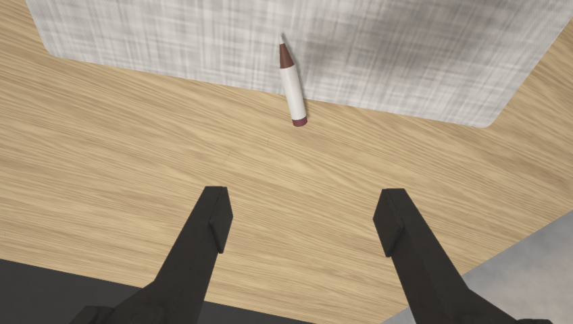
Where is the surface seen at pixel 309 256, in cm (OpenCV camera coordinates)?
(4.2, 17.5, 42.2)

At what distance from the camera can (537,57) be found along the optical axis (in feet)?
0.72

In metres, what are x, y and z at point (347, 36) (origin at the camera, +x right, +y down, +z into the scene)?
(0.057, -0.117, 0.213)

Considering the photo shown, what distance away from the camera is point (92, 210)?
0.36m

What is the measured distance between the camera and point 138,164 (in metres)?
0.31

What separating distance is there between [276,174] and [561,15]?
31.4 centimetres

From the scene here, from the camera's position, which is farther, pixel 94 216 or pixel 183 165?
pixel 94 216

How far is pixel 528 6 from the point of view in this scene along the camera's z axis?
0.20 meters

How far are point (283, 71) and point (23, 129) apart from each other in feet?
1.09

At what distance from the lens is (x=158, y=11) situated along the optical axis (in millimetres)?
205

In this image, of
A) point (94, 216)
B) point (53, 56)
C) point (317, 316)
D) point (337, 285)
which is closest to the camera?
point (53, 56)

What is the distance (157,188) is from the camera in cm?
33.3

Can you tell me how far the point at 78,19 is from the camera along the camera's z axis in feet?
0.69

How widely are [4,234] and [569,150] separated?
0.87 meters

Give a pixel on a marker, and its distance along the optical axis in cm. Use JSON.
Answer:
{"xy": [291, 86], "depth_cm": 22.4}

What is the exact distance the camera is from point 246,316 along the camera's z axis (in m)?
2.09

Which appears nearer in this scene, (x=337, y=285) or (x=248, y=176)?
(x=248, y=176)

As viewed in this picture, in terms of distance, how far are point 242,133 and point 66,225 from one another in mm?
370
